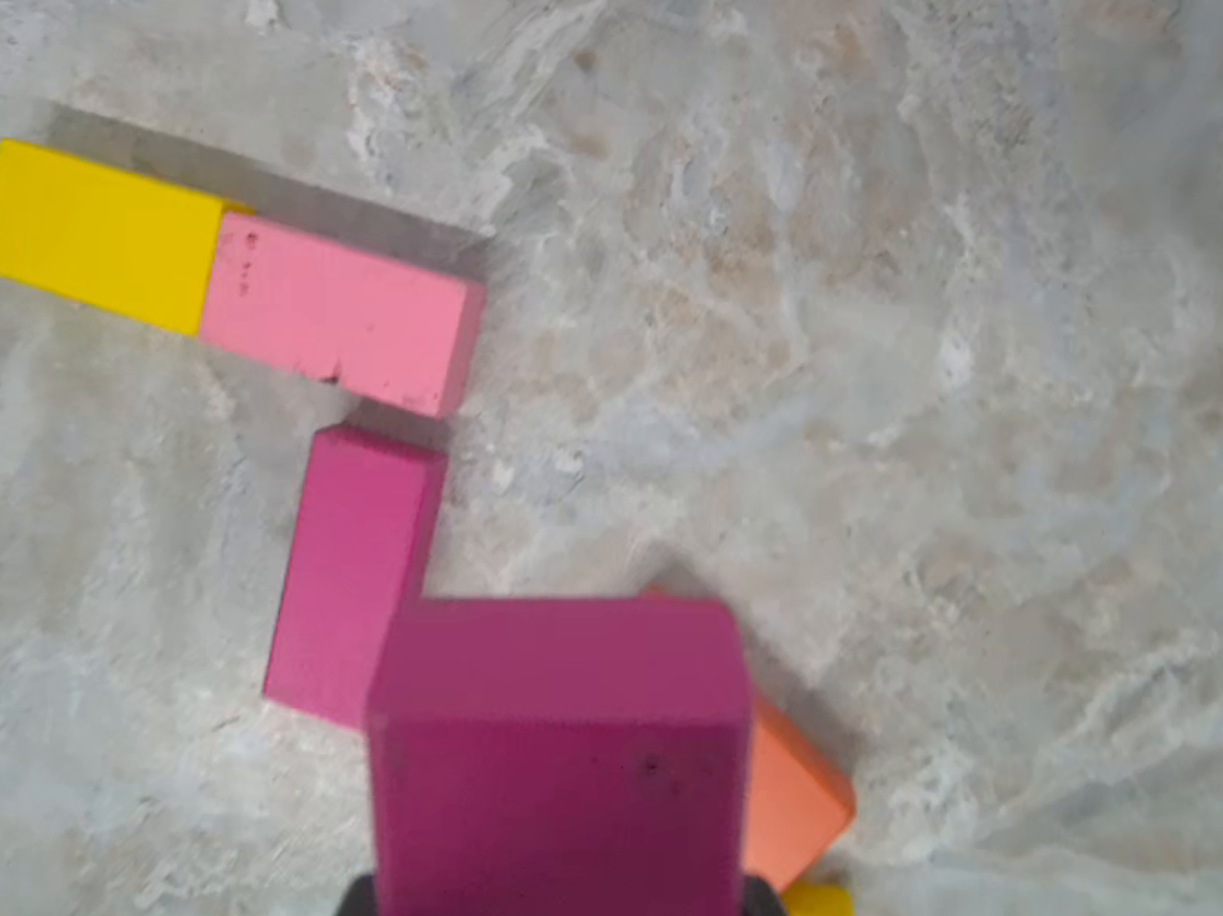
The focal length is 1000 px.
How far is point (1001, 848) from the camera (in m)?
0.218
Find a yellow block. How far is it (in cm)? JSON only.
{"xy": [108, 236], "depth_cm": 23.5}
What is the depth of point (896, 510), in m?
0.217
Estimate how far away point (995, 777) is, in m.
0.217
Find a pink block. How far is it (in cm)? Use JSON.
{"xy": [346, 316], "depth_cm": 22.3}
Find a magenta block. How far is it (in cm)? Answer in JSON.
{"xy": [564, 718], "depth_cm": 6.9}
